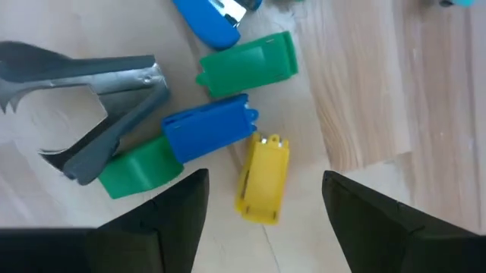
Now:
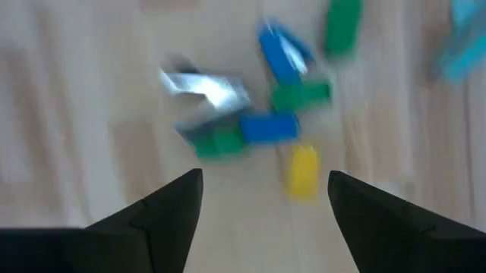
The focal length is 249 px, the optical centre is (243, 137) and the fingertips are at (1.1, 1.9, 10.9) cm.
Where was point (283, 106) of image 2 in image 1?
[223, 86]
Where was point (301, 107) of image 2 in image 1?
[252, 85]
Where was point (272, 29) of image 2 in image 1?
out of view
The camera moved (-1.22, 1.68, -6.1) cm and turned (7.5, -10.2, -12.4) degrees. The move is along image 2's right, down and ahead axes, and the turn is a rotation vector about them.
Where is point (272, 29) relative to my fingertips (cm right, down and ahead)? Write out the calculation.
Same point in image 1: out of view, so can't triangulate
Depth ≈ 15.5 cm
Right of the camera = (x - centre x) × depth / focal length = (272 - 243) × 15.5 / 249 = 1.8 cm
Down from the camera = (y - centre y) × depth / focal length = (29 - 137) × 15.5 / 249 = -6.7 cm
Offset = (right, down, depth) - fingertips = (1.8, -6.7, 15.5) - (1.1, 1.9, 10.9) = (0.7, -8.6, 4.6) cm
Is that point where the fingertips would close? no
